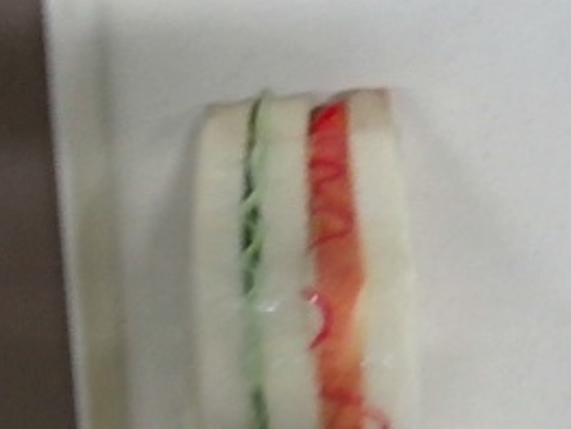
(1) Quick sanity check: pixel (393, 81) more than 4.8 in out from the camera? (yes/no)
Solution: yes
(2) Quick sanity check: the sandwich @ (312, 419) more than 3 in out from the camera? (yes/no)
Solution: yes
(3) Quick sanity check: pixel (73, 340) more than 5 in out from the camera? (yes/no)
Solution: yes
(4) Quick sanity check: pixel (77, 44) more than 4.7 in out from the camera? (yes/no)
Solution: yes
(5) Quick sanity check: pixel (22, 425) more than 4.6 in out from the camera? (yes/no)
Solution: yes
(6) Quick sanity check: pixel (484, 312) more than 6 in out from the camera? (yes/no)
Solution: yes
